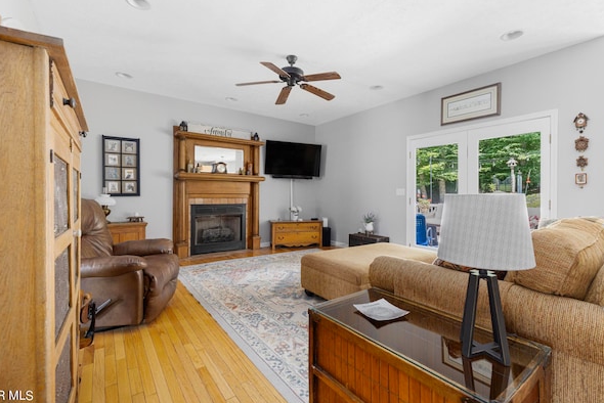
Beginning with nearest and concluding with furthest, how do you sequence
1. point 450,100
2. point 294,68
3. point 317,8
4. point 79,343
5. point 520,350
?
point 520,350, point 79,343, point 317,8, point 294,68, point 450,100

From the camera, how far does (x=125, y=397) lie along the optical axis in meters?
1.66

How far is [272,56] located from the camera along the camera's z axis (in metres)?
3.50

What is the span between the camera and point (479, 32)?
114 inches

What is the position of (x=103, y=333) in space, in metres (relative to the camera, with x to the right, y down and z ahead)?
(-1.57, 1.05, 2.37)

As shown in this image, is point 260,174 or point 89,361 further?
point 260,174

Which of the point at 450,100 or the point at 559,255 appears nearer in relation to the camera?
the point at 559,255

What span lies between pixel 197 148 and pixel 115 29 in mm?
2492

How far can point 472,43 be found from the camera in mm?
3104

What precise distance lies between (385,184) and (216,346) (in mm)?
4053

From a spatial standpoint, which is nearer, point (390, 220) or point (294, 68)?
point (294, 68)

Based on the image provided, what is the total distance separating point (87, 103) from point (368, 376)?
5247 mm

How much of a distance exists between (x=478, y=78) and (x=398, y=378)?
4266 millimetres

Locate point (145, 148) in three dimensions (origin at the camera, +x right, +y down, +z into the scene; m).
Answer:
(-2.60, -0.88, 4.91)

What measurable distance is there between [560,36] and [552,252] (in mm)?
3107

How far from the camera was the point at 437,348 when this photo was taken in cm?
110

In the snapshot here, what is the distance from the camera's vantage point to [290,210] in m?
6.44

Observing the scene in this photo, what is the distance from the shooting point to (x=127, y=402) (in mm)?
1617

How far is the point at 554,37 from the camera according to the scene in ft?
9.70

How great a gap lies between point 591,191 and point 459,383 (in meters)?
3.41

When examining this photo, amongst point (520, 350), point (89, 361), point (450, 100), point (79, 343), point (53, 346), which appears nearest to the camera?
point (53, 346)

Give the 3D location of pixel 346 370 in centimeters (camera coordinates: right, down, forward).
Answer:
(19, 71, 124)

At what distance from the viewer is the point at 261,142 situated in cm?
573
